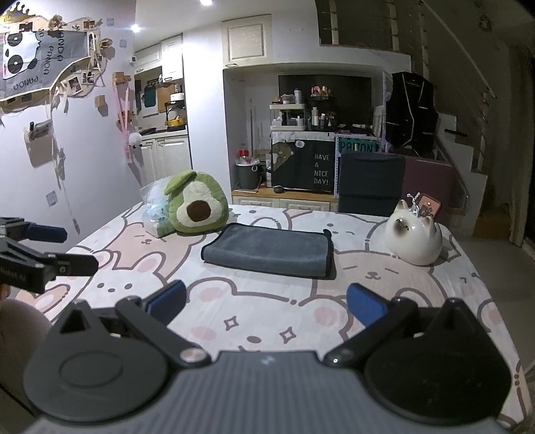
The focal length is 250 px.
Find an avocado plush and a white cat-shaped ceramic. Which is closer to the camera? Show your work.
Avocado plush: at (197, 201), depth: about 69.2 cm
White cat-shaped ceramic: at (413, 238), depth: about 51.2 cm
Comparison: 51.2 < 69.2
Closer to the camera: white cat-shaped ceramic
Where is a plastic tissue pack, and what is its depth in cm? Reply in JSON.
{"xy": [156, 223], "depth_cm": 68.1}
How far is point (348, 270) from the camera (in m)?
0.536
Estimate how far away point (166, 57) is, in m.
2.024
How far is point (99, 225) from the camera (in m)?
1.074
